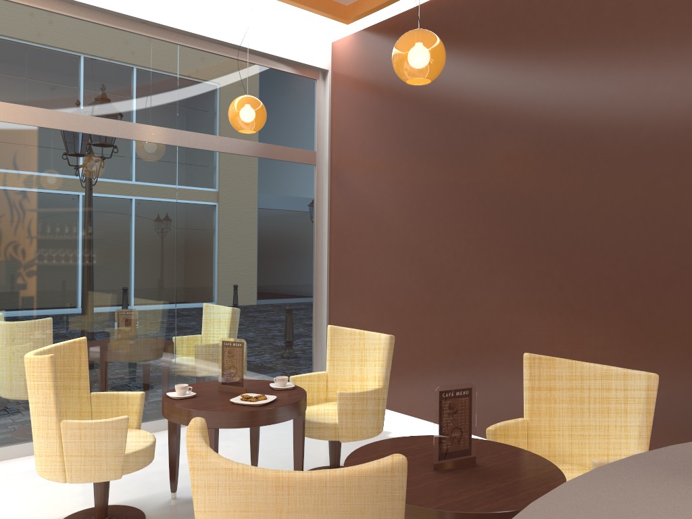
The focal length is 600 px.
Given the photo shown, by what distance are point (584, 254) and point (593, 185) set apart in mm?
463

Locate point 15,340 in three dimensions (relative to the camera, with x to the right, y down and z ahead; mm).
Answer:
(-2471, 603, 4476)

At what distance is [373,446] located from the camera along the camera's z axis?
2679mm

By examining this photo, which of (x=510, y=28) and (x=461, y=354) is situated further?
(x=461, y=354)

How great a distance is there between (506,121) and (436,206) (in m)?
0.95

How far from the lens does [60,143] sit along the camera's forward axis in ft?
15.3

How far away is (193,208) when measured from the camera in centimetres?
541

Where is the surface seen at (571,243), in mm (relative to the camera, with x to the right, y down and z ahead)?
(1553, -109, 4130)

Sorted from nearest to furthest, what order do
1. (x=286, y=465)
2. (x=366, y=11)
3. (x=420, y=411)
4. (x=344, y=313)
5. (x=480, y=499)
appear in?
(x=480, y=499), (x=286, y=465), (x=420, y=411), (x=366, y=11), (x=344, y=313)

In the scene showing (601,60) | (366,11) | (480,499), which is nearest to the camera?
(480,499)

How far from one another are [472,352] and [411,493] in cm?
283

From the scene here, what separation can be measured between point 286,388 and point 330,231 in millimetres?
2757

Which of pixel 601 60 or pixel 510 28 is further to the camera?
pixel 510 28

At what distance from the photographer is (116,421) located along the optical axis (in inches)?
122

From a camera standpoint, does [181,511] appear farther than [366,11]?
No

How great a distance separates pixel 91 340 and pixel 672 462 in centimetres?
452

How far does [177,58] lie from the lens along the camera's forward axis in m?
5.30

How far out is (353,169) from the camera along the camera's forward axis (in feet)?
19.8

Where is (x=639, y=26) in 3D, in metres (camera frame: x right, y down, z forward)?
(1.82, -1.44, 3.71)

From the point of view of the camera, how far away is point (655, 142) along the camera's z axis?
3614 mm

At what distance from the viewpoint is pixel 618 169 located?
12.6ft

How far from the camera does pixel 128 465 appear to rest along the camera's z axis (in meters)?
3.21

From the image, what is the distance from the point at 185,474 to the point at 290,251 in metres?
2.55
